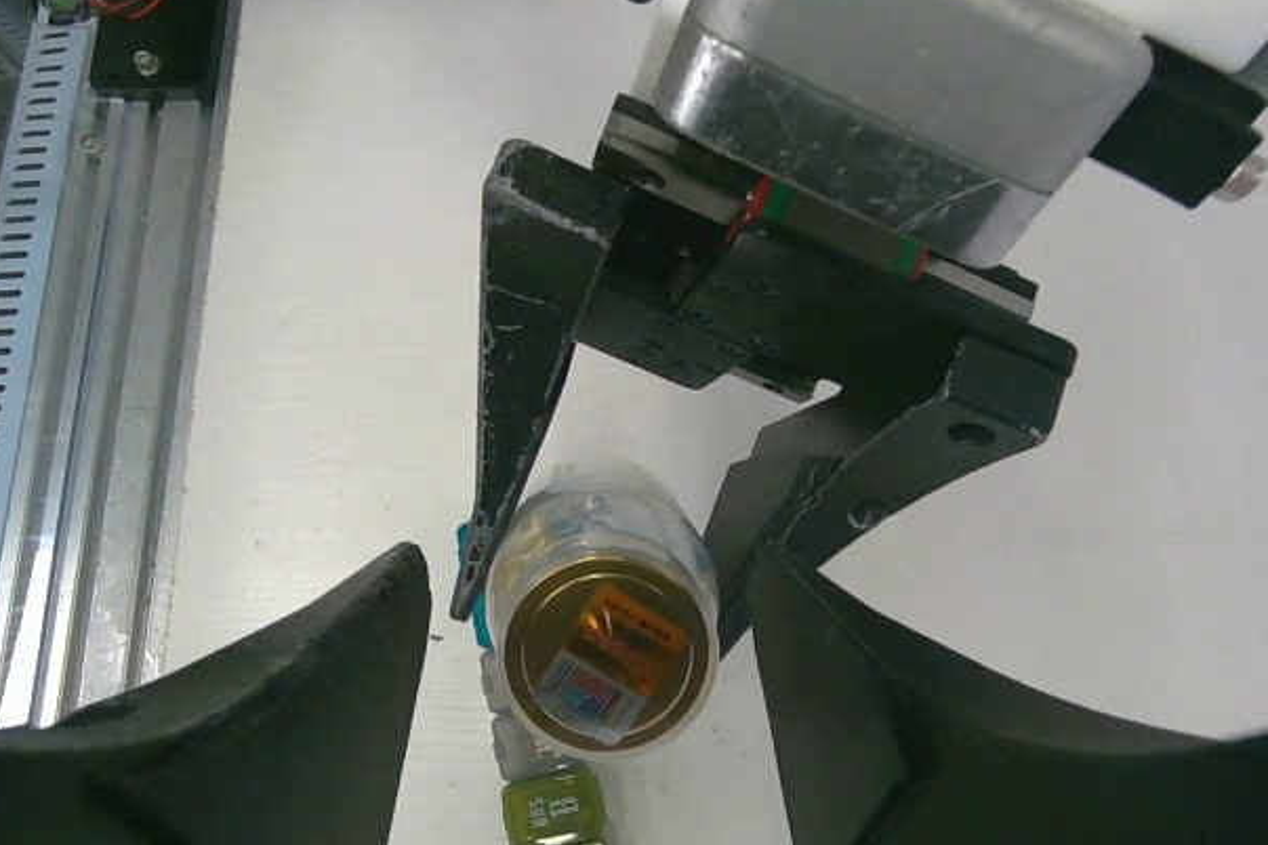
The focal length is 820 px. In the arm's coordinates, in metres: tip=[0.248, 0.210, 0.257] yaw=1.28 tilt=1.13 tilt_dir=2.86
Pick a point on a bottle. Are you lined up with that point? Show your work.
Bottle: pixel (602, 585)
Where the gripper would land if it went straight down: (590, 563)
Gap right in the image ~ 0.002 m
Gap up in the image ~ -0.005 m
Image right, in the arm's axes = (cos(yaw), sin(yaw)) = (cos(1.28), sin(1.28)) = (0.287, 0.958)
Image up, in the arm's axes = (-sin(yaw), cos(yaw)) = (-0.958, 0.287)
Move = gap right * image right + gap up * image up = 0.002 * (0.287, 0.958) + (-0.005) * (-0.958, 0.287) = (0.005, 0.000) m
Target = tip + move = (0.248, 0.210) + (0.005, 0.000) = (0.253, 0.210) m
Length of the move = sqrt(0.005**2 + 0.000**2) = 0.005 m
Lined up (within 0.02 m)? 0.005 < 0.02, so yes
